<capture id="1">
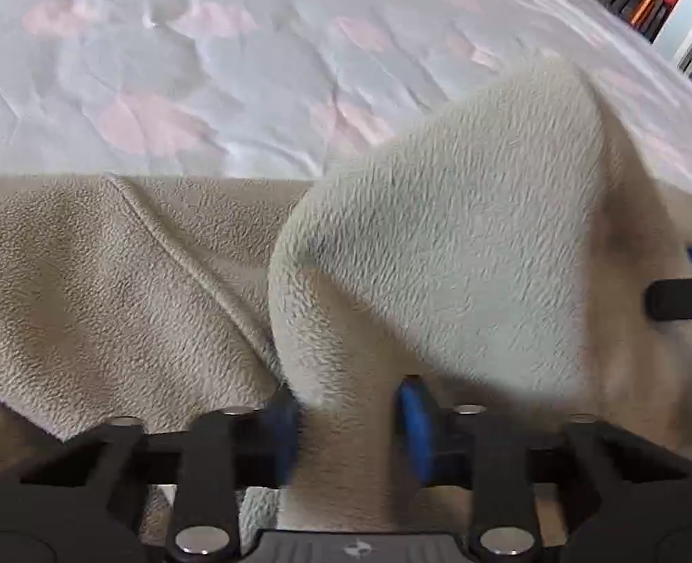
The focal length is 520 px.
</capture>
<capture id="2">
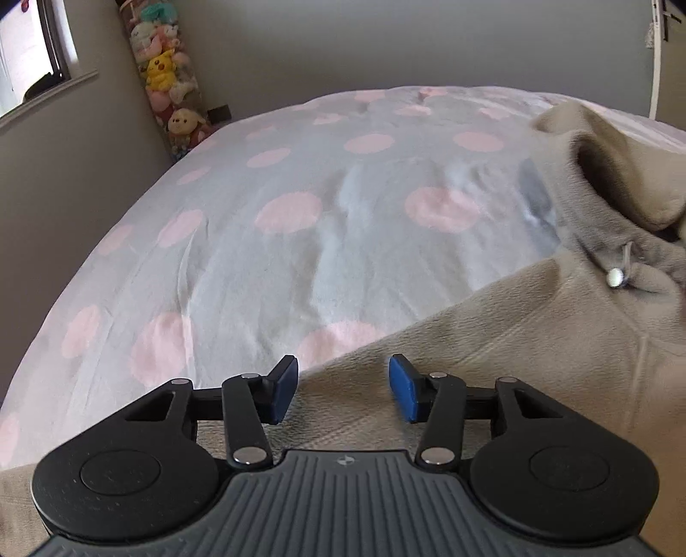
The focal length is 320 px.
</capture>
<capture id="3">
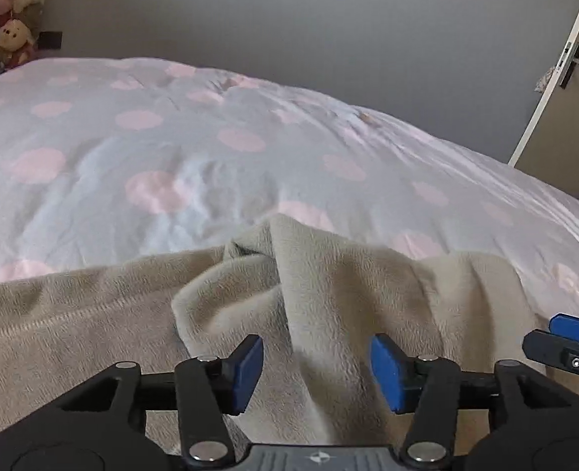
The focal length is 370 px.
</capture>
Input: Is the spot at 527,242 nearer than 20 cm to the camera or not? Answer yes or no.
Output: no
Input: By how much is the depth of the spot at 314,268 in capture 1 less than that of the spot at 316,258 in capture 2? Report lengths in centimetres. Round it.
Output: 12
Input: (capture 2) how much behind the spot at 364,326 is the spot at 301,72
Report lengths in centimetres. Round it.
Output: 105
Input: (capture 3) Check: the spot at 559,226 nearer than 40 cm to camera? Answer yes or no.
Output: no
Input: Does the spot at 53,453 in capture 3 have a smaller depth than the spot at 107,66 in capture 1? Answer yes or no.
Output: yes
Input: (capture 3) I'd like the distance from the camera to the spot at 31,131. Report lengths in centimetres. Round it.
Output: 39
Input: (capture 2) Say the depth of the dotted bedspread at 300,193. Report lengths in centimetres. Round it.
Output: 34
